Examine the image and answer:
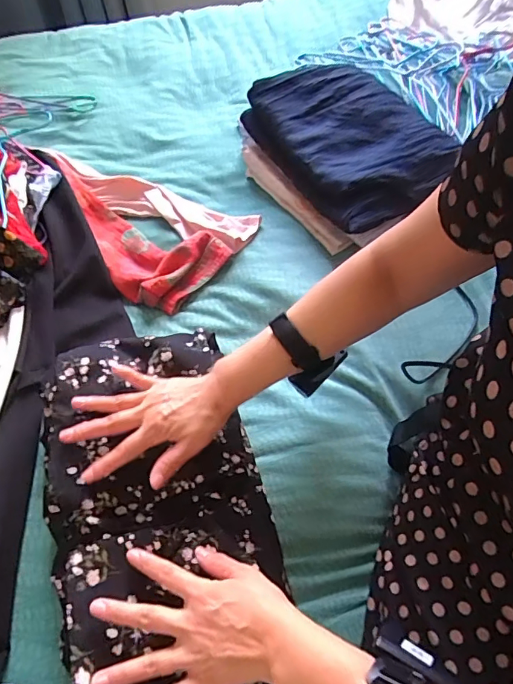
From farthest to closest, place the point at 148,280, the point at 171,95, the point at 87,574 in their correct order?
the point at 171,95 > the point at 148,280 > the point at 87,574

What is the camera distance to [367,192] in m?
0.660

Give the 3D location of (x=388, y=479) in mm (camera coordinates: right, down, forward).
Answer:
(157, 162, 553)

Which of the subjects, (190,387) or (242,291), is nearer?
(190,387)

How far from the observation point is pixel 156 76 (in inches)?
39.66

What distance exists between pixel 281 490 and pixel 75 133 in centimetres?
79.5

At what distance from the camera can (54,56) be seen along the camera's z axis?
105.8 centimetres

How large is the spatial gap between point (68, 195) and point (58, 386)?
1.337 feet

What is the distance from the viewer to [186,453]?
18.70 inches

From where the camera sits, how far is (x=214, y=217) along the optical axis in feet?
2.502

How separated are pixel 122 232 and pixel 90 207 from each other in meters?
0.080

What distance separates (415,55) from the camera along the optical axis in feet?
2.963

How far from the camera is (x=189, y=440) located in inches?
18.76

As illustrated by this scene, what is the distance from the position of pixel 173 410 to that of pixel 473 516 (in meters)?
0.294

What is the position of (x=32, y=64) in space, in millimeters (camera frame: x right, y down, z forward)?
(-494, -611, 1032)

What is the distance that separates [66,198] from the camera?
2.550ft

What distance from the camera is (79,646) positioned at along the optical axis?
403mm

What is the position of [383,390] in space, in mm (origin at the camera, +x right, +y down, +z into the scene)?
(161, 62, 594)

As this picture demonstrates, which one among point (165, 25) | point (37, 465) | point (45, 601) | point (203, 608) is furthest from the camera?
point (165, 25)

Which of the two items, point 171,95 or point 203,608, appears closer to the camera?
point 203,608

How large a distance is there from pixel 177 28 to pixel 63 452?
3.532 feet

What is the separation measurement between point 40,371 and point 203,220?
34.3 centimetres

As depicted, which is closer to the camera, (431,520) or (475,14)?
(431,520)
